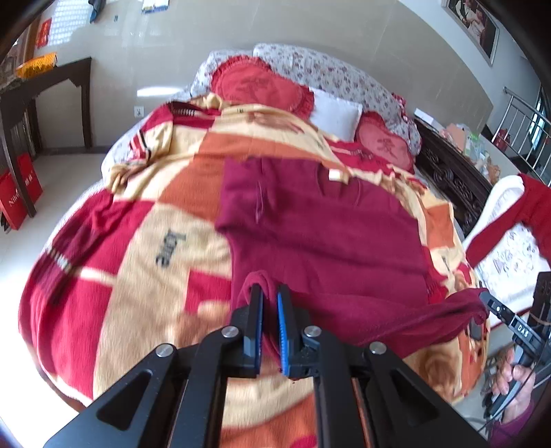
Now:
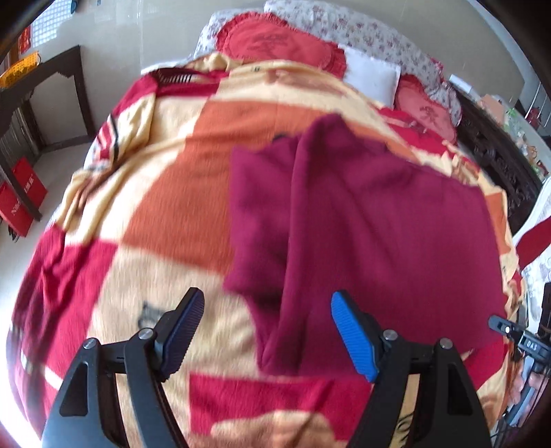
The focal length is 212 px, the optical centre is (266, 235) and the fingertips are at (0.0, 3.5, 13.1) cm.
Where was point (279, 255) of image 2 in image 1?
[245, 209]
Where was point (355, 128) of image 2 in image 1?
[301, 154]
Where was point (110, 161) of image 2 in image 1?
[144, 160]
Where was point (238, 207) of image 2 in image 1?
[225, 189]
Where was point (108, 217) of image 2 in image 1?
[147, 189]
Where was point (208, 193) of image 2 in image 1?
[207, 183]
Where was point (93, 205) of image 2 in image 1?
[135, 182]
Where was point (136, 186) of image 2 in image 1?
[165, 175]
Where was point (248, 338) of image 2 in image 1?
[226, 253]
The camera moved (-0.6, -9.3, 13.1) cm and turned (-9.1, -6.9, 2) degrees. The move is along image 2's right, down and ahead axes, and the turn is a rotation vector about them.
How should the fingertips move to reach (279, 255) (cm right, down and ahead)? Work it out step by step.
In image 1: (245, 209)
Lens distortion: small
Without the rotation = (245, 209) rotated by (9.1, 6.9, -2) degrees = (269, 174)
Parallax in y = 174 - 255 = -81 px
Pixels from centre = 174 - 235 = -61 px
Depth = (focal length × move down - pixels from centre × move ahead) / parallax = (212 × (-9.3) - (-61) × 13.1) / (-81) = (-1971.6 - (-799.1)) / (-81) = -1172.5 / (-81) = 14.5 cm
Right of the camera = (x - centre x) × depth / focal length = (279 - 266) × 14.5 / 212 = 0.9 cm
Down from the camera = (y - centre y) × depth / focal length = (255 - 235) × 14.5 / 212 = 1.4 cm
From the fingertips = (right, down, depth) - fingertips = (0.9, 1.4, 14.5) - (0.0, 3.5, 13.1) = (0.9, -2.1, 1.4) cm
Between the fingers? no
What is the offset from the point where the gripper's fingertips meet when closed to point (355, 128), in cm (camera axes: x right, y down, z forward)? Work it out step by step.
In image 1: (301, 154)
Lens distortion: too large to triangulate
Depth by eye ≈ 25.2 cm
Right of the camera ≈ 12.6 cm
Down from the camera ≈ -15.3 cm
From the fingertips = (right, down, depth) - fingertips = (12.6, -15.3, 25.2) - (0.0, 3.5, 13.1) = (12.6, -18.8, 12.1) cm
Between the fingers? no
